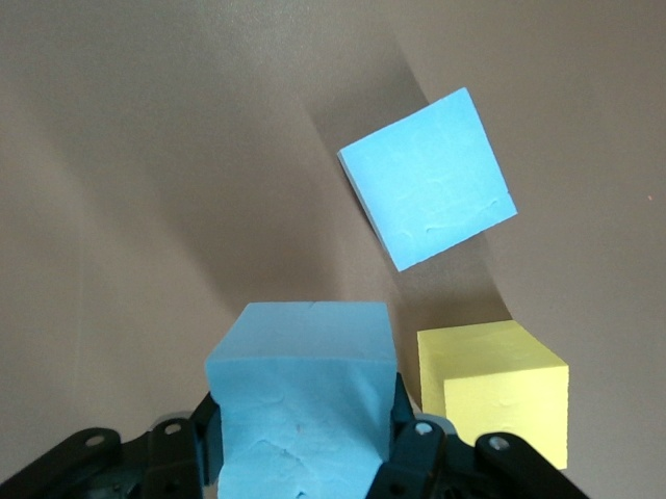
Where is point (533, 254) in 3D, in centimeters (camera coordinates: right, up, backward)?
(12.0, 0.0, -24.5)

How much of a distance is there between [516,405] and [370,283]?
0.10m

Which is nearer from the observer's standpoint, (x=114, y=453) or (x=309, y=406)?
(x=114, y=453)

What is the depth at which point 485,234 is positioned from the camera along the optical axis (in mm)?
242

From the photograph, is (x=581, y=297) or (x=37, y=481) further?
(x=581, y=297)

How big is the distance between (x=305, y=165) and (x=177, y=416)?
0.15m

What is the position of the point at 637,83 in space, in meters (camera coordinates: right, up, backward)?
(0.169, 0.096, -0.225)

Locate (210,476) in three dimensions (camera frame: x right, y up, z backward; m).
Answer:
(-0.039, -0.069, -0.124)

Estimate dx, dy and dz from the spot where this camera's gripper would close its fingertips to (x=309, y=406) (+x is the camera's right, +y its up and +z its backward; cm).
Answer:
(0.2, 1.3, 3.6)

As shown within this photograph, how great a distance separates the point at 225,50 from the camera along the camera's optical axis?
8.53 inches

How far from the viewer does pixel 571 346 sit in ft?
0.85

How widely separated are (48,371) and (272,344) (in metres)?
0.21

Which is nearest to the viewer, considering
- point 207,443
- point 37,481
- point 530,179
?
point 37,481

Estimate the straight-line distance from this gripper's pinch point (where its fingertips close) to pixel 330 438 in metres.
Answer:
0.04

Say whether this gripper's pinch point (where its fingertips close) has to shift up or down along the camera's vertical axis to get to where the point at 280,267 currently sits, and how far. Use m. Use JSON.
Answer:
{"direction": "up", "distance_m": 0.054}

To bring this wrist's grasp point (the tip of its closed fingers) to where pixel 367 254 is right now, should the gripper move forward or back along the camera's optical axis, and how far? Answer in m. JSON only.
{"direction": "forward", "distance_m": 0.079}

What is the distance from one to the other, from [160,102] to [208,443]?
182mm

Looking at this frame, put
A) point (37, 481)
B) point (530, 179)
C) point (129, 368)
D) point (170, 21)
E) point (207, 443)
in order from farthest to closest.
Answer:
point (129, 368) → point (530, 179) → point (170, 21) → point (207, 443) → point (37, 481)

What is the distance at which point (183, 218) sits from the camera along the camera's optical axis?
0.24m

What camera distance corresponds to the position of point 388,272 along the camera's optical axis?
0.806 ft

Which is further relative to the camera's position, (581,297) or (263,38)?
(581,297)

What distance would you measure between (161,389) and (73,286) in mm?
84

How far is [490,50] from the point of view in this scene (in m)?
0.22

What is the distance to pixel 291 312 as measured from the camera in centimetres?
16.0

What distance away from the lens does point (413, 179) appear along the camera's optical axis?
17.6cm

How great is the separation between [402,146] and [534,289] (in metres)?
0.14

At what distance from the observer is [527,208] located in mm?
239
